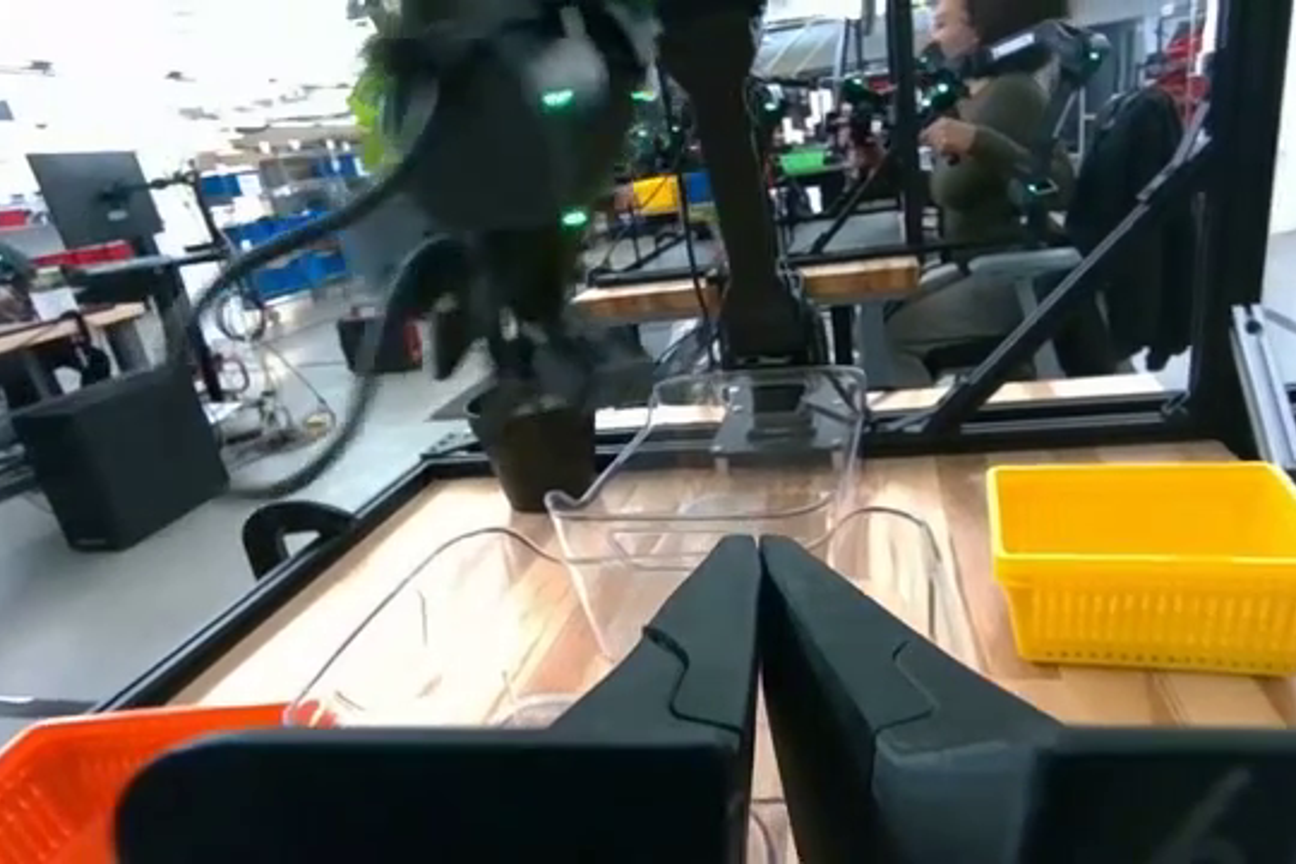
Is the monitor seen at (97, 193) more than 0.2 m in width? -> yep
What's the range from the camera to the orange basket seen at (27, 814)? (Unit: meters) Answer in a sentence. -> Looking through the camera, the orange basket seen at (27, 814) is about 0.373 m away.
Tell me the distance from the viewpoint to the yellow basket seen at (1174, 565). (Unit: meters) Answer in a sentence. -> The yellow basket seen at (1174, 565) sits 0.371 m from the camera.
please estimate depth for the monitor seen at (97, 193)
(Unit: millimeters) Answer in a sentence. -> Seen from the camera, the monitor seen at (97, 193) lies at a depth of 3938 mm.
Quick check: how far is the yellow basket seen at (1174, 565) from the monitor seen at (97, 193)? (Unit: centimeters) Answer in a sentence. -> The distance from the yellow basket seen at (1174, 565) to the monitor seen at (97, 193) is 503.9 cm.
